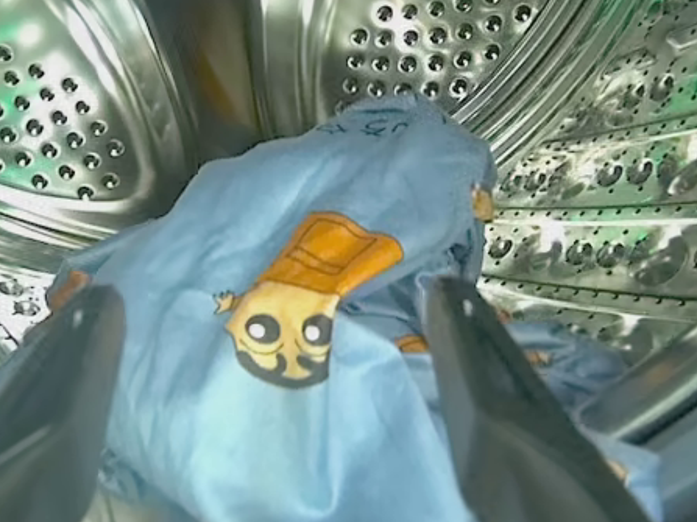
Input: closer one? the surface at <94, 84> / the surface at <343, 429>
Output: the surface at <343, 429>
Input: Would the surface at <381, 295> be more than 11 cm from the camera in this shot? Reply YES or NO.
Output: YES
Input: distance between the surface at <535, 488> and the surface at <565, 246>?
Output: 33.2 cm
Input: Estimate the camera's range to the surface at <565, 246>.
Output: 39.5 cm
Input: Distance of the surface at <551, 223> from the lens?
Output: 41.0 cm
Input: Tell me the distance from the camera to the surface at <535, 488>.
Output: 7.7 cm
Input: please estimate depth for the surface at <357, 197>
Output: 22.4 cm
